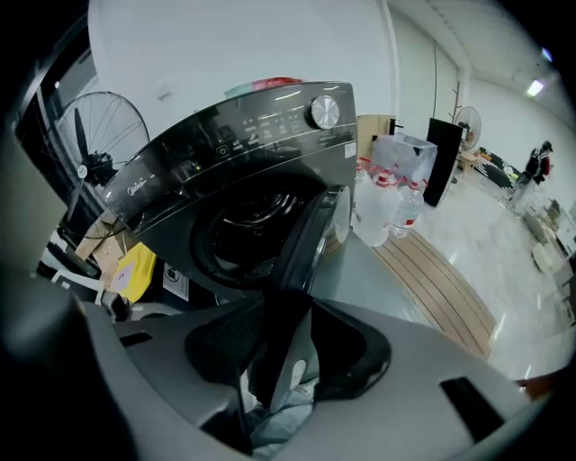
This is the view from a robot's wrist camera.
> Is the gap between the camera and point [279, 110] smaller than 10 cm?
No.
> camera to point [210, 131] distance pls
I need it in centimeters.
16.7
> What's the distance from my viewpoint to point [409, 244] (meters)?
0.910
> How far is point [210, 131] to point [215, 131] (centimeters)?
0.9
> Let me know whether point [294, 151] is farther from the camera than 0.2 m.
Yes.
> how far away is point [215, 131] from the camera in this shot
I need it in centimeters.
17.0
